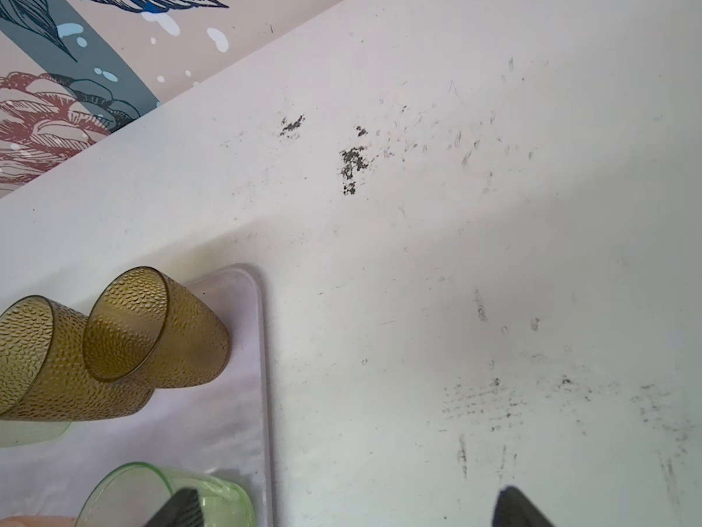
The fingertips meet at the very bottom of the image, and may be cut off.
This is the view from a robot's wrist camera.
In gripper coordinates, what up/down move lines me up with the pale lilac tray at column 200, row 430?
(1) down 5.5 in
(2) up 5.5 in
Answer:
1
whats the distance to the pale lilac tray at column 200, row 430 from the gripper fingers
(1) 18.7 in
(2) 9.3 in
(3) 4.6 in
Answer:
2
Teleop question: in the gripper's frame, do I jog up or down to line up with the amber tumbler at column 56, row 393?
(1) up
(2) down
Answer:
2
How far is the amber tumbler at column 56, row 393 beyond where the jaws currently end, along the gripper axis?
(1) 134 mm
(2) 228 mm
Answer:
1
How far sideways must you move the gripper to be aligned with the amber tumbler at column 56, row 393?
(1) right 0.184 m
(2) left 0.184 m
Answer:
2
